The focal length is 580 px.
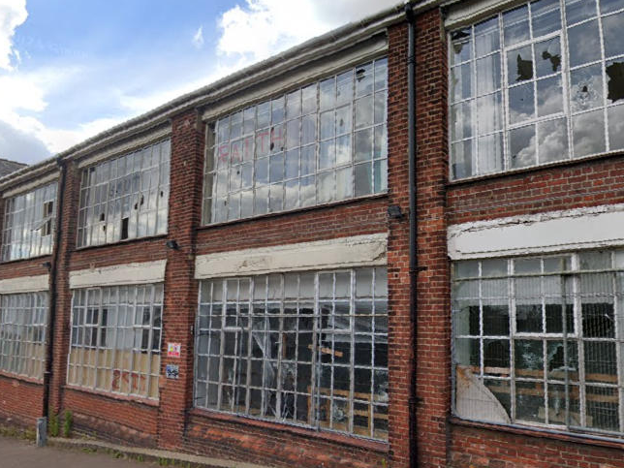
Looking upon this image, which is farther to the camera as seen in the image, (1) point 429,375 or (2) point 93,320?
(2) point 93,320

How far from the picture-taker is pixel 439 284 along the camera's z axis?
23.3ft

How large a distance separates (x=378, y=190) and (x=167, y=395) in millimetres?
5526

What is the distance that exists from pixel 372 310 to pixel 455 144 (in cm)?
246

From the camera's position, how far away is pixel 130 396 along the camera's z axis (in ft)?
37.9

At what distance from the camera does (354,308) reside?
8.18 m

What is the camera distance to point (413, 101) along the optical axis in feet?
25.1

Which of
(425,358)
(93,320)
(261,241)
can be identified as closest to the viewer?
(425,358)

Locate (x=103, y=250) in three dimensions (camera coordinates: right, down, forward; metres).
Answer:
(-4.73, 0.37, 12.94)

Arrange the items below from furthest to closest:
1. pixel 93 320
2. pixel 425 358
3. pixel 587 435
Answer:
pixel 93 320
pixel 425 358
pixel 587 435

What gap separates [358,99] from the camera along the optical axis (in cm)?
863

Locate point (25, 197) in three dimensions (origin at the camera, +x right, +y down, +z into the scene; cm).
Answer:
(-835, -107, 1655)

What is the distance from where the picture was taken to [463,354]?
6.95m

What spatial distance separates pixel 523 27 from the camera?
7.07 meters

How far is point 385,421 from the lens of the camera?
7.64 m

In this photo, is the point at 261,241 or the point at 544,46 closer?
the point at 544,46

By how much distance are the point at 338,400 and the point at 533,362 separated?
2817 mm

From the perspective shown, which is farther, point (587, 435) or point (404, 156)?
point (404, 156)

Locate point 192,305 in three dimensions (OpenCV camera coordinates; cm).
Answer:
(-216, 129, 1037)

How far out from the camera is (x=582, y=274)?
246 inches

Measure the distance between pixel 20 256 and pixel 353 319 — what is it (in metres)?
12.1

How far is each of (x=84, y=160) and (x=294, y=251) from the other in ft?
25.4

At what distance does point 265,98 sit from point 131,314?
5.40m
